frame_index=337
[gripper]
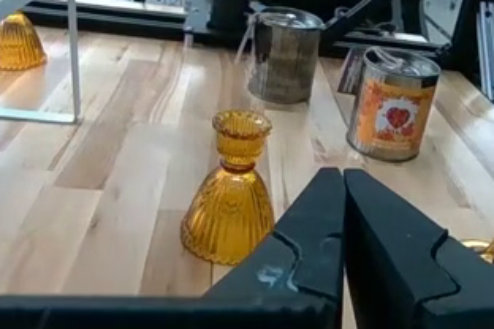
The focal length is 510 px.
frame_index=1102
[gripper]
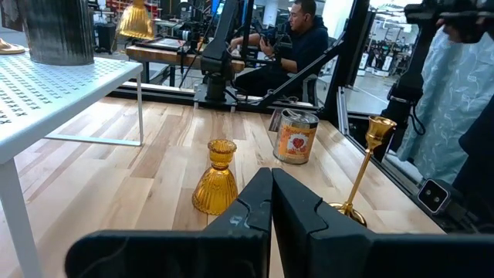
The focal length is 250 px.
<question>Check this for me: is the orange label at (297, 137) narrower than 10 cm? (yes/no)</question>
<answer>Yes.</answer>
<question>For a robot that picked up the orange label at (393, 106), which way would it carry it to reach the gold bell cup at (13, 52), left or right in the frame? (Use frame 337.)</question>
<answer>Left.</answer>
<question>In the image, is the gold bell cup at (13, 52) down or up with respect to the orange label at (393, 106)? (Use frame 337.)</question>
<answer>Up.</answer>
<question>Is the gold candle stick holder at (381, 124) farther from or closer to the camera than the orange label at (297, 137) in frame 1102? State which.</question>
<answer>Closer.</answer>
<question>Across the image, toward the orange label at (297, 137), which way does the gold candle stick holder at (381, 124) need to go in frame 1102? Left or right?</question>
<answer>Left.</answer>
